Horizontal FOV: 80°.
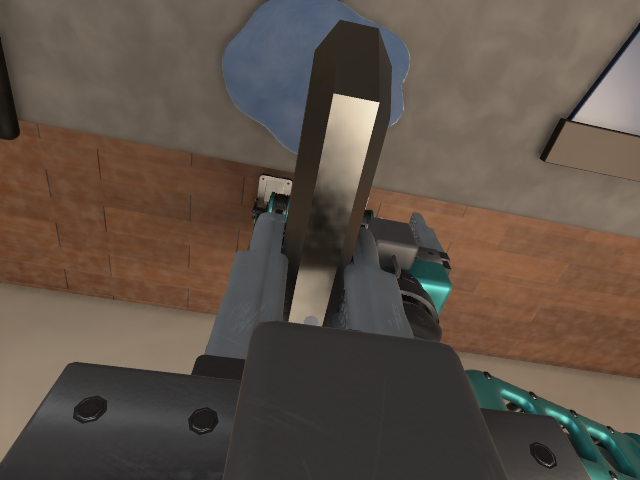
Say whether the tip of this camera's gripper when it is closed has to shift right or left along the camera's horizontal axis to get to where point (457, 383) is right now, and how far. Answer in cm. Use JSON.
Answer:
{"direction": "right", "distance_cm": 2.2}

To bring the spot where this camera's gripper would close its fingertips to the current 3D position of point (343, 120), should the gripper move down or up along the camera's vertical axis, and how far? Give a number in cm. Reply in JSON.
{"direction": "up", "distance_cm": 3.5}

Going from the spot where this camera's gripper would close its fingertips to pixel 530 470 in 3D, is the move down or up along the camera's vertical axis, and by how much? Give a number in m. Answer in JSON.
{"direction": "down", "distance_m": 0.037}

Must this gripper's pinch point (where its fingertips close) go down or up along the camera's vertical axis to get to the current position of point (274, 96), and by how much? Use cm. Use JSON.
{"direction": "up", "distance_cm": 19.1}

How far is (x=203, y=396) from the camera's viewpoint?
67 millimetres

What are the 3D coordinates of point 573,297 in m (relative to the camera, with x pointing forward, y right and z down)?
(1.631, 1.081, 0.245)

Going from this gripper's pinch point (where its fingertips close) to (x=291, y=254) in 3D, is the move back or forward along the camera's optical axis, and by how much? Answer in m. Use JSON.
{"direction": "back", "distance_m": 0.033}

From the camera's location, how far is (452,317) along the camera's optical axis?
1696mm

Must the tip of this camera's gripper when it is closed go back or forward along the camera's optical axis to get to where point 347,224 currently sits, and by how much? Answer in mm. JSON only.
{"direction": "back", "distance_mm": 43}

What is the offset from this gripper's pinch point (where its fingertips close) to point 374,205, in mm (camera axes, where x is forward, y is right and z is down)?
(1247, 204, -130)

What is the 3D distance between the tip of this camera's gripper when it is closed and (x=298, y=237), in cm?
3.8

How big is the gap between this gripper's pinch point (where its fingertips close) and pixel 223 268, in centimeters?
146.0

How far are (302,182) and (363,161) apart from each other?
2.0cm

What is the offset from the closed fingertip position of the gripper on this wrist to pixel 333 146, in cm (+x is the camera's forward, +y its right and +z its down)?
(-5.5, 0.7, -2.9)

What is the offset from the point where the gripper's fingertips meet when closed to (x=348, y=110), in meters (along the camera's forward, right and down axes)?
(-0.059, 0.011, -0.037)

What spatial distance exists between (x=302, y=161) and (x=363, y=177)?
0.019m

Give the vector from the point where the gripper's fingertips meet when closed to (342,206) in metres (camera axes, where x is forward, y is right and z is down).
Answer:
(-0.046, 0.010, -0.013)

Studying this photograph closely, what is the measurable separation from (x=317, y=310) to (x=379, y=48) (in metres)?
0.084

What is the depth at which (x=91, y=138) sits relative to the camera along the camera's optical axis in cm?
127.9

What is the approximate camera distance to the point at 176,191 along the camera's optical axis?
138.0cm
